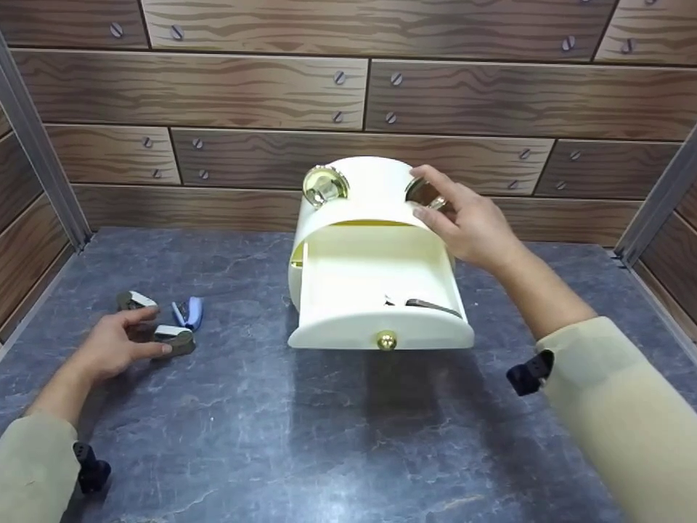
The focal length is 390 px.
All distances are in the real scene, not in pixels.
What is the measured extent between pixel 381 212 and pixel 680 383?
1.806 ft

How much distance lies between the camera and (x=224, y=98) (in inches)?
26.09

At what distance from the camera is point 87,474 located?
435 millimetres

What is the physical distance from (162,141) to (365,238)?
0.439 meters

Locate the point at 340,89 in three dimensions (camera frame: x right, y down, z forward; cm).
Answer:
(-1.5, -29.1, 66.1)

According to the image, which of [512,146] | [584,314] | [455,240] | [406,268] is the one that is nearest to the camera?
[584,314]

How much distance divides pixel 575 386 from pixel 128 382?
573mm

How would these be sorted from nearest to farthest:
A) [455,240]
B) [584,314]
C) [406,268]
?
1. [584,314]
2. [455,240]
3. [406,268]

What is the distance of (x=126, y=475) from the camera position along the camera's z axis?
48.2cm

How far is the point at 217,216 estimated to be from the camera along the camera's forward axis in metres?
0.828

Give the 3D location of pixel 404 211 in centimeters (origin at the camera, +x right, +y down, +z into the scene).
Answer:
(7.1, -6.5, 51.1)

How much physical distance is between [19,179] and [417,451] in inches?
31.46

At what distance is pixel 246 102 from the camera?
2.194 ft

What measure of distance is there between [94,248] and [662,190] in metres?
1.133

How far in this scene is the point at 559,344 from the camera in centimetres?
39.0

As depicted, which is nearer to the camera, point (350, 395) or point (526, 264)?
point (526, 264)

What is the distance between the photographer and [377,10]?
1.923ft

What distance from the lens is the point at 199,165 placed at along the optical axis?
747 mm

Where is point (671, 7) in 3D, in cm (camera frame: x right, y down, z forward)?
(47.6, -37.6, 60.9)

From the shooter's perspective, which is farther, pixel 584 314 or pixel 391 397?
pixel 391 397

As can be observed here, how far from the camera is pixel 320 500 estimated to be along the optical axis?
0.480m

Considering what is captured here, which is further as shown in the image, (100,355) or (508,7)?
(508,7)

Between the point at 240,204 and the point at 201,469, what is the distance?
1.644ft
